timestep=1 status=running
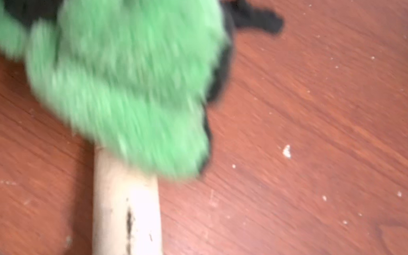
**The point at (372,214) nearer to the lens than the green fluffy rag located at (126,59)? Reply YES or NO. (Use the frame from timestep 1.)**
NO

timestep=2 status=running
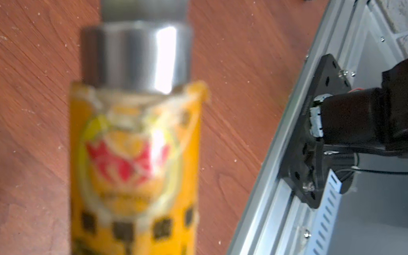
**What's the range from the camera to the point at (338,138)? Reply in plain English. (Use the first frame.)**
It's about 177 millimetres away.

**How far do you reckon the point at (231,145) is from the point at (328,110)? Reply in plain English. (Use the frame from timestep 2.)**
About 146 millimetres.

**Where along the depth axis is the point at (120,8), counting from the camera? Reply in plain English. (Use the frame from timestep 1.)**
The point at (120,8) sits about 68 millimetres away.

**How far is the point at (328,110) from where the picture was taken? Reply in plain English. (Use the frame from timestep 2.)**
371 millimetres or so.

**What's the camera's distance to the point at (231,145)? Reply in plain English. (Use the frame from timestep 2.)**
The point at (231,145) sits about 289 millimetres away.

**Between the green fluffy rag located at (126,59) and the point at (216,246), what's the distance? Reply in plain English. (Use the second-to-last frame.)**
approx 86 millimetres

